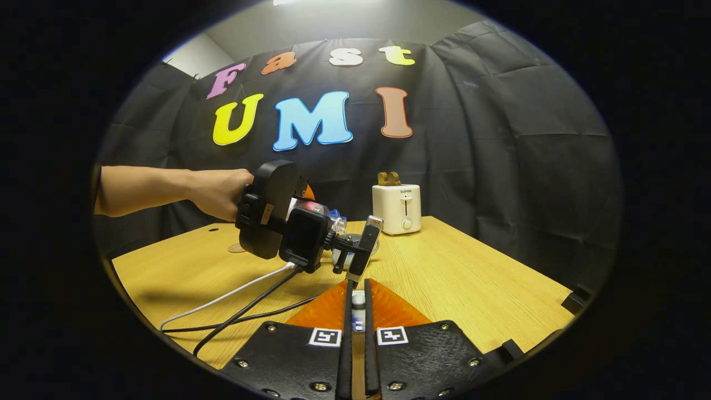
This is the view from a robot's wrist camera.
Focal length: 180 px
Of the round coaster seen at (236, 249) and the wooden table seen at (472, 283), the shallower in depth is the wooden table.
Between the cream toaster seen at (396, 208) and the wooden table seen at (472, 283), the distance is 33.8 centimeters.
The Euclidean distance from the round coaster seen at (236, 249) to point (408, 241) measures 49.5 centimeters.
The cream toaster seen at (396, 208) has a depth from the camera of 51.9 centimeters.
Along the camera's viewing axis, point (466, 285) is 21.4 centimeters out.
The distance from the camera to point (325, 87) is 66.9 centimeters.
A string stretched from point (325, 87) to point (344, 101) would measure 14.0 centimeters.
